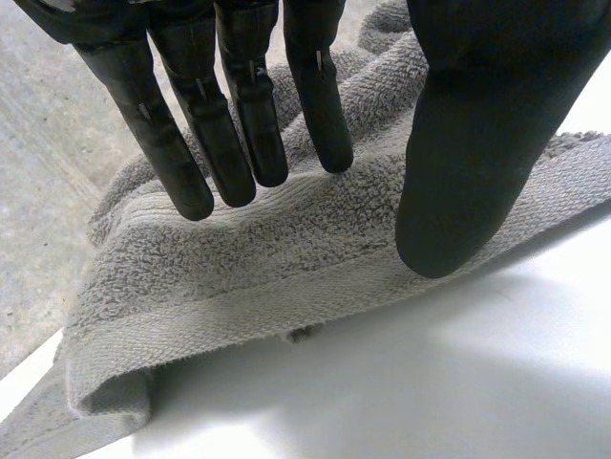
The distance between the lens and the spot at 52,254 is 45.4 centimeters.
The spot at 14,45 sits 43.9 centimeters from the camera.
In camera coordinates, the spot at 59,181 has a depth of 46.0 centimeters.
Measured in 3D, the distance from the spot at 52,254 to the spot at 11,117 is 16.7 centimeters.
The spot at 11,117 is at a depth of 43.5 centimeters.
